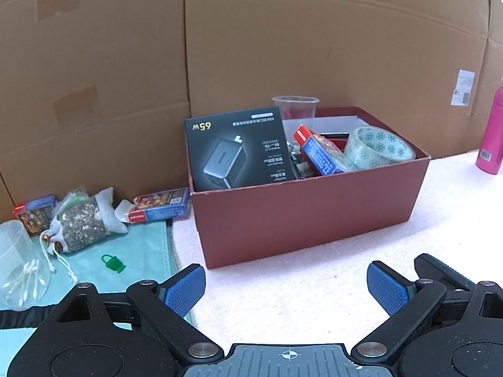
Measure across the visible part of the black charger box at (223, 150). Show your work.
Actual span ~ 10.0 cm
Opposite edges: (188, 156), (286, 142)
Apparent span = sqrt((286 - 188)**2 + (156 - 142)**2) = 99 px
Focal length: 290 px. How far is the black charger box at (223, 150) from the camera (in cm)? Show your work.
Distance from the camera = focal length * actual span / apparent span = 290 * 10.0 / 99 = 29.3 cm
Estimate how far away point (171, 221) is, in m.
0.39
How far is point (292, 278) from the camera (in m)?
0.31
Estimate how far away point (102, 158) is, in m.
0.36
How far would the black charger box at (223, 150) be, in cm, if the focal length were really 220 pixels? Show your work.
Distance from the camera = focal length * actual span / apparent span = 220 * 10.0 / 99 = 22.2 cm
